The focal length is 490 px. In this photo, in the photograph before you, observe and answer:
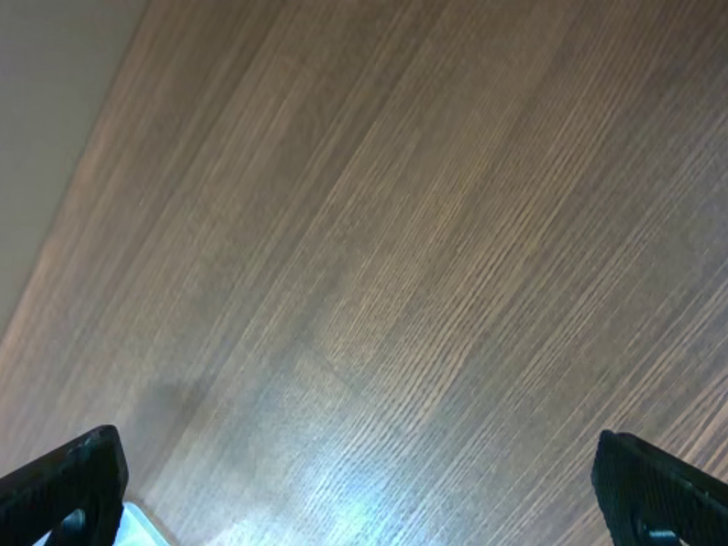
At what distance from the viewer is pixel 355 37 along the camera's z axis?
34.6 centimetres

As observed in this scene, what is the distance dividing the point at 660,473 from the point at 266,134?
0.349m

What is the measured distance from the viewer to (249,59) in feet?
1.256

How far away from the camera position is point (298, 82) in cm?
36.3

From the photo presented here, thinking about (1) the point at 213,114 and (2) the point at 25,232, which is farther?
(2) the point at 25,232

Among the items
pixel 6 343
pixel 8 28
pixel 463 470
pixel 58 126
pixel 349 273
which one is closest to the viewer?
pixel 463 470

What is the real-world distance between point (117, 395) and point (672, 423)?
1.340 ft

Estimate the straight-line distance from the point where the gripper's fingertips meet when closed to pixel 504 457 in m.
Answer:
0.224

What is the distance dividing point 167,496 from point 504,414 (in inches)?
10.86

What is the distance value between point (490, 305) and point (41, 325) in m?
0.417

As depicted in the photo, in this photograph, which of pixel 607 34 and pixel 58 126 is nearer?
pixel 607 34

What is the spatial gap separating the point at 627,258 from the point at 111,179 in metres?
0.413

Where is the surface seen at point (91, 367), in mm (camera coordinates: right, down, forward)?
(-239, 83, 435)

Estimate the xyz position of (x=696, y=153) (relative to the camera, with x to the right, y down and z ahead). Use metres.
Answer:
(0.178, -0.064, 0.258)

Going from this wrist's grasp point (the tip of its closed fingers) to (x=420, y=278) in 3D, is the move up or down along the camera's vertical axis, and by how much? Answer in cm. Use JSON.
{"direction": "up", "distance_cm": 3.1}

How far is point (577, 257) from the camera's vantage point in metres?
0.280

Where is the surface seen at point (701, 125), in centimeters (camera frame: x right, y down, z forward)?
(18.1, -7.9, 25.8)

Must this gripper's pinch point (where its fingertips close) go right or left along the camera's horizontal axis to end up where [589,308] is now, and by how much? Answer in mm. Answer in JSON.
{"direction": "right", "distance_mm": 126}

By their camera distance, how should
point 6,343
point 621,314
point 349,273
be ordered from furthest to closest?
point 6,343
point 349,273
point 621,314

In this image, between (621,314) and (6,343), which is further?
(6,343)

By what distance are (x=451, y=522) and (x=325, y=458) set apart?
0.092m

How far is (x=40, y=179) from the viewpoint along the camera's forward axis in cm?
44.2

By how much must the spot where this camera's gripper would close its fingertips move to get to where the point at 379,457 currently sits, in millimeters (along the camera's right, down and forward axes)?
(9, 86, 227)

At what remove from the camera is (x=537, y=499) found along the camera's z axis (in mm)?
281

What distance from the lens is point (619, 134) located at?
0.274 metres

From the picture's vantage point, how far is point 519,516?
284 mm

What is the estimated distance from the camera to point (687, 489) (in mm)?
69
